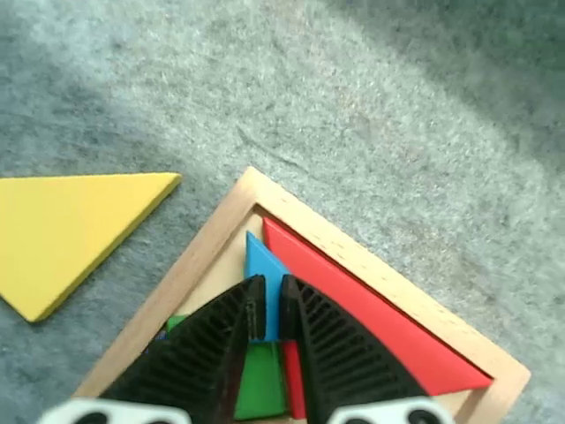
- Which object, the point at column 112, row 238 or the point at column 252, row 317, has more distance to the camera?
- the point at column 112, row 238
- Which has more distance from the camera: the point at column 350, row 367 or the point at column 187, row 68?
- the point at column 187, row 68
- depth check: the point at column 415, row 16 vs the point at column 364, row 395, which is farther
- the point at column 415, row 16
- In this photo, does the point at column 156, row 92 lie less than 6.9 cm from the point the shot was taken from? (Y/N)
- N
